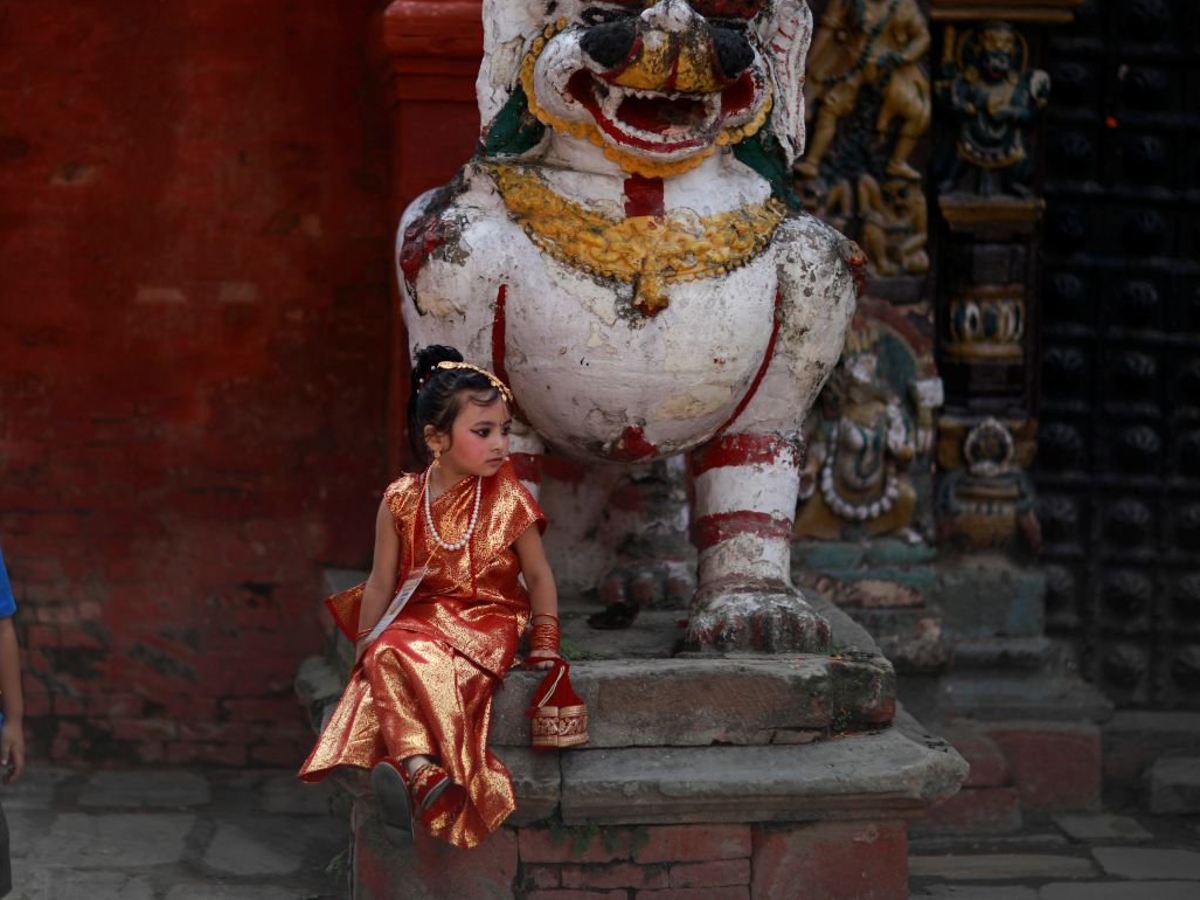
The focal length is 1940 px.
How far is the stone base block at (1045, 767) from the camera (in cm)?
552.0
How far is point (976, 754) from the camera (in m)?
5.457
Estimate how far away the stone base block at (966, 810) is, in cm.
544.9
